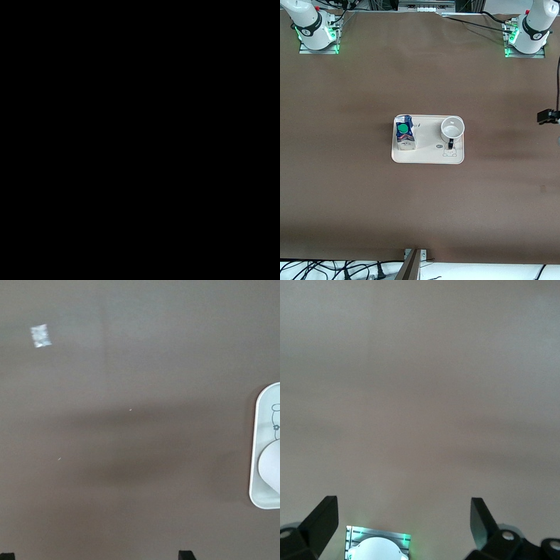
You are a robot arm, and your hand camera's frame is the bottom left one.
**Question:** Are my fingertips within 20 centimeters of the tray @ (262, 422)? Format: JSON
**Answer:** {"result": false}

